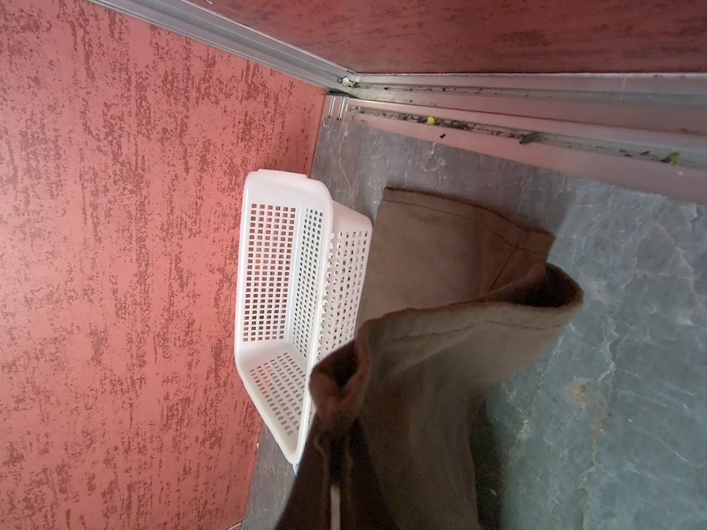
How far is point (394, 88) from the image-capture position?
1.470 ft

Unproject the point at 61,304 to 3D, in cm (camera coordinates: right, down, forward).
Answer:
(-42.5, 5.4, 40.1)

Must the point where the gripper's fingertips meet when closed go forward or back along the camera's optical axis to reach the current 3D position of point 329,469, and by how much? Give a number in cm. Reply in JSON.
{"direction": "back", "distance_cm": 2.4}

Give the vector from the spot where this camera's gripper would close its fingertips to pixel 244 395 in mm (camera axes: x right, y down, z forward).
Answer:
(-255, 244, 607)

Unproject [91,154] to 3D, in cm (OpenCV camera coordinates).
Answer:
(-34.2, -13.5, 35.9)

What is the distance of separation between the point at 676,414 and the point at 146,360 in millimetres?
658

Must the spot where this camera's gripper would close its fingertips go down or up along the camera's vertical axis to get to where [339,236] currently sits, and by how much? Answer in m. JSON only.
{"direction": "up", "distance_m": 0.080}

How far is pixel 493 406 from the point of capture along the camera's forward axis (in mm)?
295

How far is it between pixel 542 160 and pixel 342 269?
0.218 meters

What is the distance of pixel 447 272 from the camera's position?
1.066 feet

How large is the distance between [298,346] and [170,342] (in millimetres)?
235

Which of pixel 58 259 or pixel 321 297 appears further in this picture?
pixel 58 259

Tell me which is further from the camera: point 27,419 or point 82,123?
point 27,419

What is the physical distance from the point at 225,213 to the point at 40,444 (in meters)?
0.471

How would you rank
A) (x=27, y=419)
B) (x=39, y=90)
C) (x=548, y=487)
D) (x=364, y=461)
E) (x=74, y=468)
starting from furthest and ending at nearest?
(x=74, y=468)
(x=27, y=419)
(x=39, y=90)
(x=548, y=487)
(x=364, y=461)

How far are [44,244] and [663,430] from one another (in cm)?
64.2

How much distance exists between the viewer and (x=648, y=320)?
0.705ft

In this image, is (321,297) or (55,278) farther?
(55,278)

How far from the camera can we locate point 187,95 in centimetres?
39.9

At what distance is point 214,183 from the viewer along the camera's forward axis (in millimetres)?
466

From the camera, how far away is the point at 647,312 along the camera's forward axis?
0.215 meters

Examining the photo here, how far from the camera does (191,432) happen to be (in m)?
0.648

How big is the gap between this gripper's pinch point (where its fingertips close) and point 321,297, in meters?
0.231

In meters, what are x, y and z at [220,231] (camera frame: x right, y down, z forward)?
(-0.232, -0.056, 0.501)

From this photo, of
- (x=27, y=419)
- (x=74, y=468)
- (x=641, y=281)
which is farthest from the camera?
(x=74, y=468)

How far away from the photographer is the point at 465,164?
0.306m

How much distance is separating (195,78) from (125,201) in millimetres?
192
